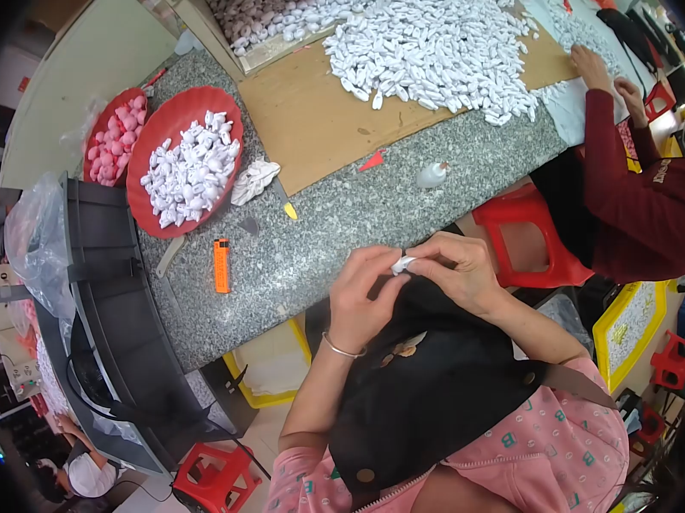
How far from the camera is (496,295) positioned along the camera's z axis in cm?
25.2

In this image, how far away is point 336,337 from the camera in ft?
0.968

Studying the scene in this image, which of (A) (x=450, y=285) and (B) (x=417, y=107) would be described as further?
(B) (x=417, y=107)

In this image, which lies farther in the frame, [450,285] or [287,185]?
[287,185]

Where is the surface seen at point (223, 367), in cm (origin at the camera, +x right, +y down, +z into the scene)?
(-57.5, 53.4, 109.0)

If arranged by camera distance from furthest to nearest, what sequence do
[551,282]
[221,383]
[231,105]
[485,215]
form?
[221,383] > [485,215] > [551,282] > [231,105]

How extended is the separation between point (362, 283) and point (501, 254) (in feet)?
2.889

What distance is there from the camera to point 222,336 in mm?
380

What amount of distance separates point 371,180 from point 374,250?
0.111 meters

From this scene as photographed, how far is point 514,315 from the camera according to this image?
0.253 m

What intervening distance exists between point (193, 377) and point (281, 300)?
4.014ft

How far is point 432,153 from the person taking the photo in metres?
0.333

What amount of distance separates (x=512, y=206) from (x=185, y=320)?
1024mm

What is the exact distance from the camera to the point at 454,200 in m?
0.333

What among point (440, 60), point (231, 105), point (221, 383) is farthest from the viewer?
point (221, 383)

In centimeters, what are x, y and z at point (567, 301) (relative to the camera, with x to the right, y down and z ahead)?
(91.0, 18.7, 77.0)

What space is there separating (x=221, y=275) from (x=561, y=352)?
50.1cm

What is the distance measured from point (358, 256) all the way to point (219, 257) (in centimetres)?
21.2

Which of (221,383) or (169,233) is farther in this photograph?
(221,383)

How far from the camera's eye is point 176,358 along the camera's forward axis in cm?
38.8

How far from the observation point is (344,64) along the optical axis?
311 millimetres

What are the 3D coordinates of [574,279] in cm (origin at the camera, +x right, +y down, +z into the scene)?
(64.3, 6.5, 51.7)

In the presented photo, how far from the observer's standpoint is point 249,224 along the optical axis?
36.1 centimetres
